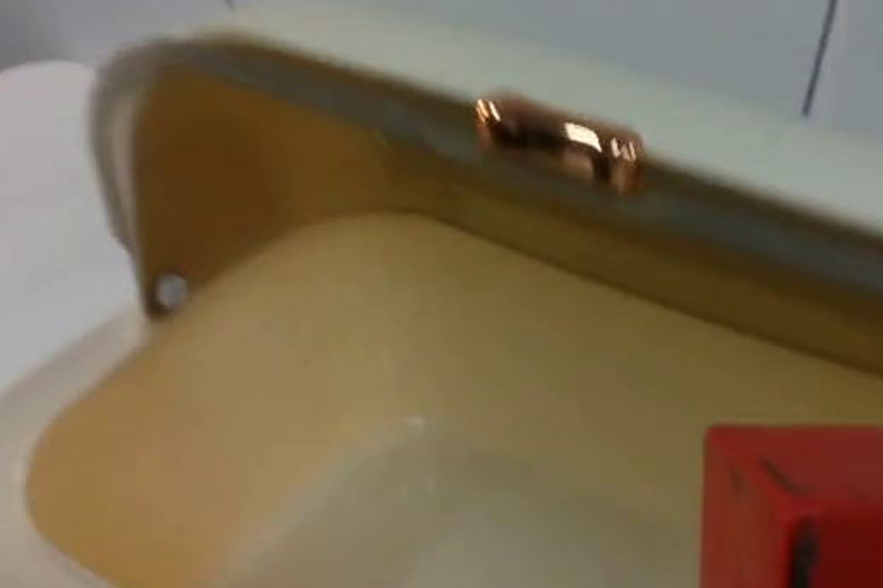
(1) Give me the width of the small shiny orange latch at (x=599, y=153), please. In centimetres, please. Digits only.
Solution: 1.4
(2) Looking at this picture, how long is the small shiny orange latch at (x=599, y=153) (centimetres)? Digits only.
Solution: 4.8
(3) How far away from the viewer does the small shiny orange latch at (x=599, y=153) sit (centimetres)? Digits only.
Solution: 27.0
